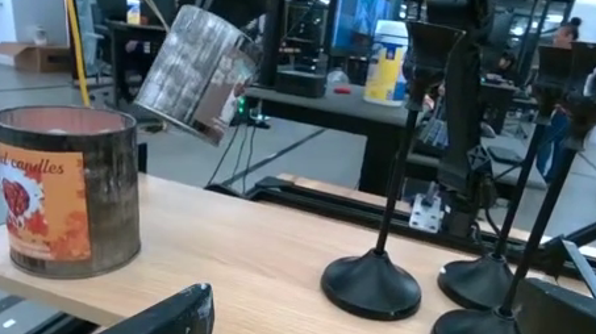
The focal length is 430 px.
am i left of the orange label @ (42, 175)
No.

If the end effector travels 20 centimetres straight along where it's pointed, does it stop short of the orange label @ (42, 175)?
No.

